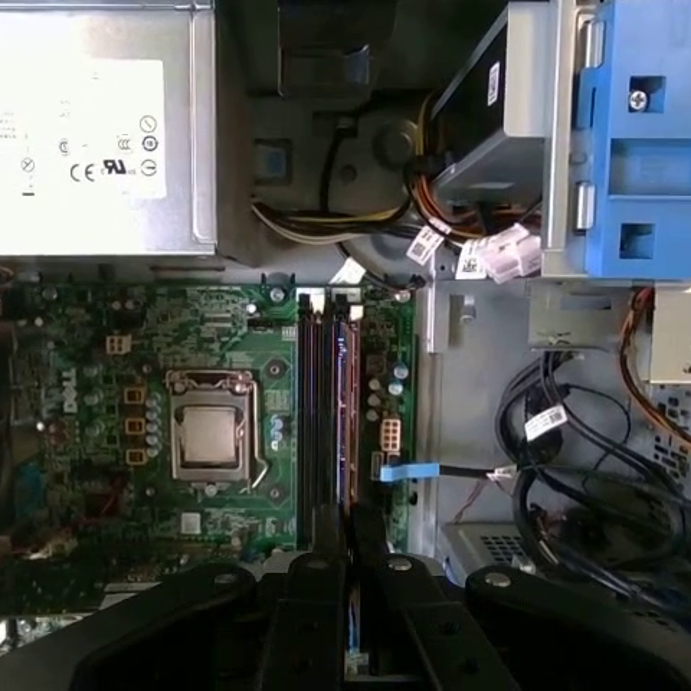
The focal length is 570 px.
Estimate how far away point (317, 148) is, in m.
0.327
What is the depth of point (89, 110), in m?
0.179
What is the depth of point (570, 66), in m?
0.172
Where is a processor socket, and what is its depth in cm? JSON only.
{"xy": [212, 402], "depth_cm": 33.1}
